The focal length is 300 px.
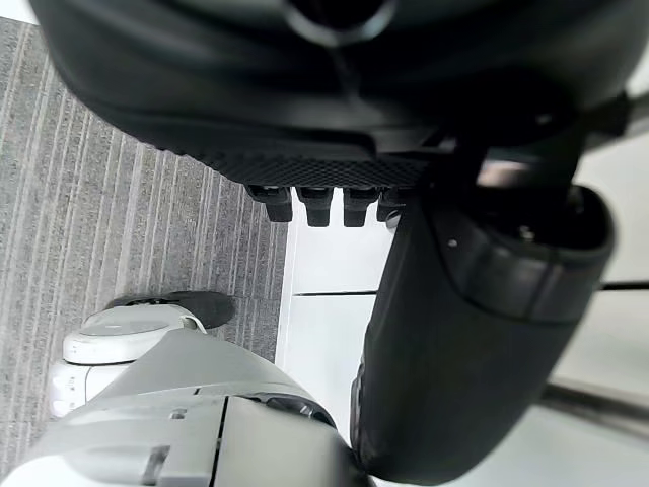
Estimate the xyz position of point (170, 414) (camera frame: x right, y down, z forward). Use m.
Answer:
(-0.055, 0.050, 0.099)

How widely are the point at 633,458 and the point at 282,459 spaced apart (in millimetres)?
112

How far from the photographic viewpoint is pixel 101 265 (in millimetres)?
513

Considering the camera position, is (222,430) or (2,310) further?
(2,310)

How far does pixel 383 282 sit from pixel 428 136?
0.103 feet

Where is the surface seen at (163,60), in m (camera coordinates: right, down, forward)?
(-0.023, -0.026, 0.040)

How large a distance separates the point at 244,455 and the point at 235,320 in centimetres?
53.0

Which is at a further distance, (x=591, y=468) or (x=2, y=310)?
(x=2, y=310)

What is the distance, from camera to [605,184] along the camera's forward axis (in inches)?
4.60

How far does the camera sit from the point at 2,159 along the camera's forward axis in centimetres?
47.6

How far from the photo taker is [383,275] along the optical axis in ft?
0.227

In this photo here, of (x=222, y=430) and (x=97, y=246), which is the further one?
(x=97, y=246)

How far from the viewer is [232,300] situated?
1.909ft

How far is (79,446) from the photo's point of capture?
82 mm

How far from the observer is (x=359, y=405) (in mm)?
79

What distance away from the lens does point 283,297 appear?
58.9 cm

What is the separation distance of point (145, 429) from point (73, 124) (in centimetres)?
63.7
